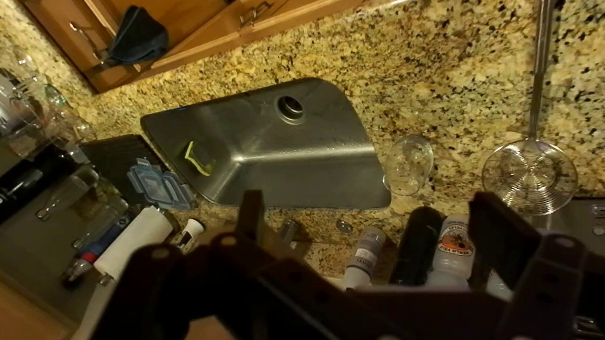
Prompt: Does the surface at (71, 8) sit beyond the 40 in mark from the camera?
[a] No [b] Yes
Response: [b] Yes

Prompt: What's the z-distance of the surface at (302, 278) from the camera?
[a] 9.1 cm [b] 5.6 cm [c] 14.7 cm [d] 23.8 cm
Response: [a] 9.1 cm

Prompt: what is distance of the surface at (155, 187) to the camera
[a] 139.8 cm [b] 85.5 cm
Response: [a] 139.8 cm

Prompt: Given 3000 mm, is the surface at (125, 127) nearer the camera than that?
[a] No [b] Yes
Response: [b] Yes

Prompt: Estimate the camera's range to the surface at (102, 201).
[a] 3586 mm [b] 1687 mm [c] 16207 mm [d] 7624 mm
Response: [b] 1687 mm

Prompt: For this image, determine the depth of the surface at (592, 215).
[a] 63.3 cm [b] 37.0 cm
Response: [a] 63.3 cm

